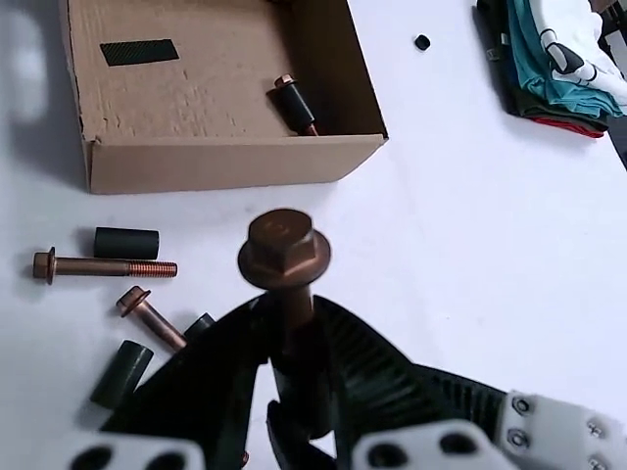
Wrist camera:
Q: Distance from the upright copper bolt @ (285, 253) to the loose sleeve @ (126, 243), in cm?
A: As the crow flies, the loose sleeve @ (126, 243) to the upright copper bolt @ (285, 253) is 18 cm.
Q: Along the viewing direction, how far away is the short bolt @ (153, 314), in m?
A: In this image, the depth of the short bolt @ (153, 314) is roughly 0.25 m.
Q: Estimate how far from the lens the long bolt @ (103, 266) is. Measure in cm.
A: From where the picture was taken, the long bolt @ (103, 266) is about 25 cm away.
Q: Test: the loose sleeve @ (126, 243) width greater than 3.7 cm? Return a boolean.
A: False
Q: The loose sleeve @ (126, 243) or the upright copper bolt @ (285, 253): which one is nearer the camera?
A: In this photo, of the loose sleeve @ (126, 243) and the upright copper bolt @ (285, 253), the one closer to the camera is the upright copper bolt.
